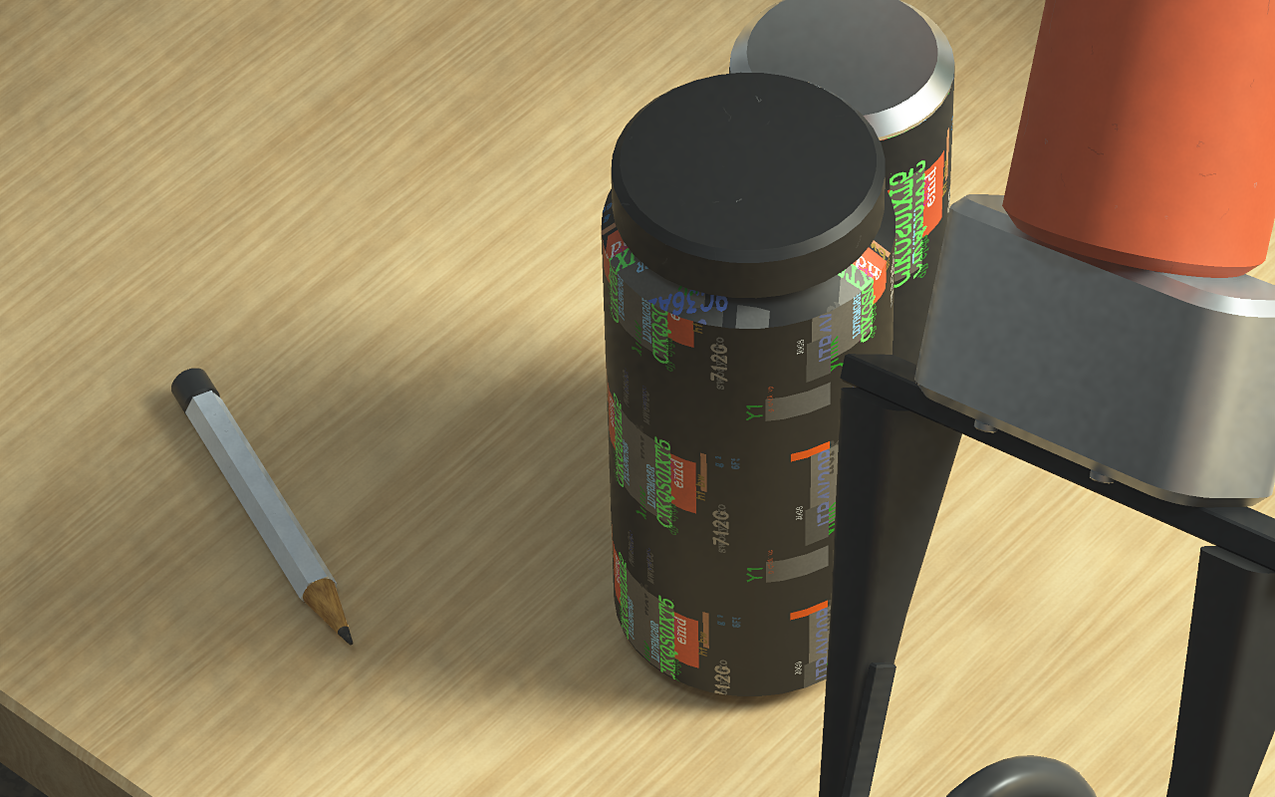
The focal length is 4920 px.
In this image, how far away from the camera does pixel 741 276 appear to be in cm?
108.6

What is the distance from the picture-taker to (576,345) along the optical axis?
1.277m

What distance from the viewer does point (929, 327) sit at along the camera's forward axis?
3.257ft

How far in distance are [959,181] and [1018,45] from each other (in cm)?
5.7

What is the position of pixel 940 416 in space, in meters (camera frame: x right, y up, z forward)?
(0.062, -0.004, 1.002)

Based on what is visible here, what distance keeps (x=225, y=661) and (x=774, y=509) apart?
154mm

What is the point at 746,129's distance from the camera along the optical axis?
1.110m

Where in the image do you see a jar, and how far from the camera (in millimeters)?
(737, 368), 1104 millimeters

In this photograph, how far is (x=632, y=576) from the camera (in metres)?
1.179

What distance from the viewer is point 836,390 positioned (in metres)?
1.118

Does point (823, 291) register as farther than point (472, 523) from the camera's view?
No

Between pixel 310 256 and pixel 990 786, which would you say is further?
pixel 310 256

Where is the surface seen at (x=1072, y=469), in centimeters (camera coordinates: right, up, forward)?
(8.6, -1.4, 97.3)

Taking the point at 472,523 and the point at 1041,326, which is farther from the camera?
the point at 472,523

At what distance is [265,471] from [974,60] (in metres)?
0.243

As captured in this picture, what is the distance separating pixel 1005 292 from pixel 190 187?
39.7cm

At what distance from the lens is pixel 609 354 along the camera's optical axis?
1.136 meters

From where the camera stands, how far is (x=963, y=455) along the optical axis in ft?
4.094
